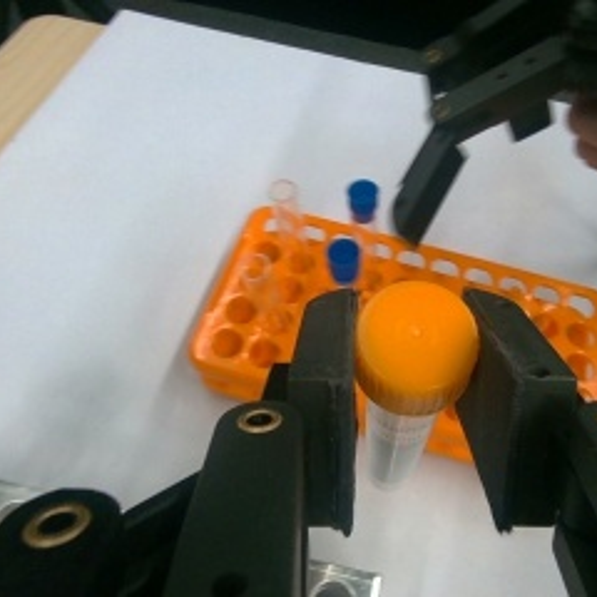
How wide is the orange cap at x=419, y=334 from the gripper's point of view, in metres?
0.020 m

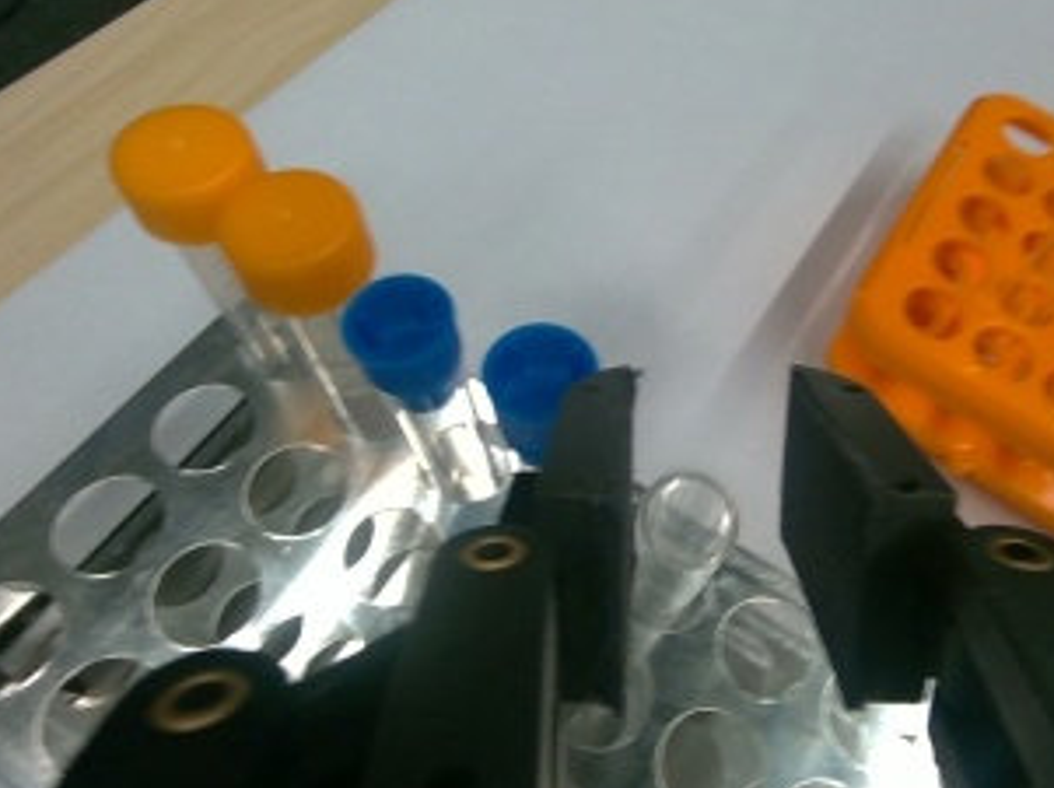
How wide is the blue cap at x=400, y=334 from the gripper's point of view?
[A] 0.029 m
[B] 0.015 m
B

